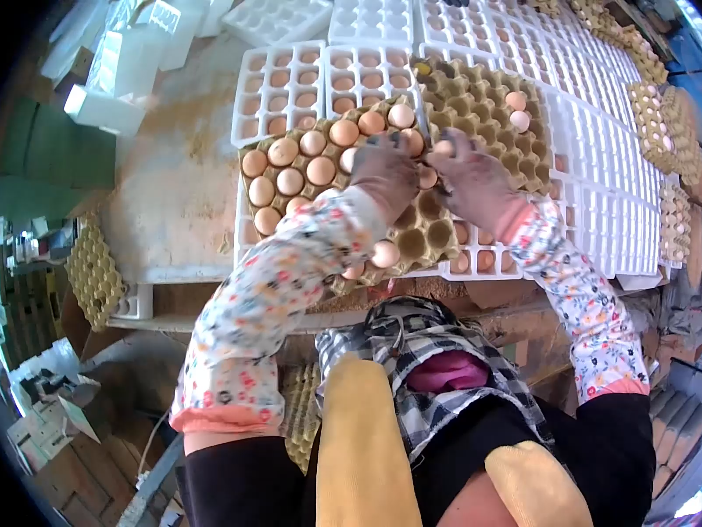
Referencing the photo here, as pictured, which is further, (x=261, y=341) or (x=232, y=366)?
(x=261, y=341)

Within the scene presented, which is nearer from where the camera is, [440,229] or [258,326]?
[258,326]

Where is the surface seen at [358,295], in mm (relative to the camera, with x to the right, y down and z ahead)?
(20, 84, 702)

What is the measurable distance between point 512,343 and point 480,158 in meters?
1.46

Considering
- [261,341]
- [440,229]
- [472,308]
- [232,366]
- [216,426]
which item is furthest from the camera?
[472,308]

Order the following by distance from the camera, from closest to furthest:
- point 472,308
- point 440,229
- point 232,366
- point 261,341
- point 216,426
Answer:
point 216,426 → point 232,366 → point 261,341 → point 440,229 → point 472,308

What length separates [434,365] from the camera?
0.26m

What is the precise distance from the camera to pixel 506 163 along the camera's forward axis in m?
0.41

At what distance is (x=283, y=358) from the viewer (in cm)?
126.3

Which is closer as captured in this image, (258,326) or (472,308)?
(258,326)

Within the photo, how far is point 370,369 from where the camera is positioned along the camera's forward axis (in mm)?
242

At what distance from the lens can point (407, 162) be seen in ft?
0.97

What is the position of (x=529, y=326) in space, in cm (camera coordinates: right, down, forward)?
(114.5, 40.9, 142.9)

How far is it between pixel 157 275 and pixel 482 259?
75.6 cm

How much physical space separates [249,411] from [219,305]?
0.09m

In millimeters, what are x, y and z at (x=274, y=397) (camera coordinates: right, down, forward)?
(-63, 105, 189)

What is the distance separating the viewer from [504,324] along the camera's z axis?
139.8 cm

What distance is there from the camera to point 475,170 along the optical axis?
268 millimetres

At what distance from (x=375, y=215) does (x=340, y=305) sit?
44.9 cm

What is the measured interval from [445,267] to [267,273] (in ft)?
1.18

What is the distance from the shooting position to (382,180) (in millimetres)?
284

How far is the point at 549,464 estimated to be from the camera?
11.0 cm

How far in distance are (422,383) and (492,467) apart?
117mm
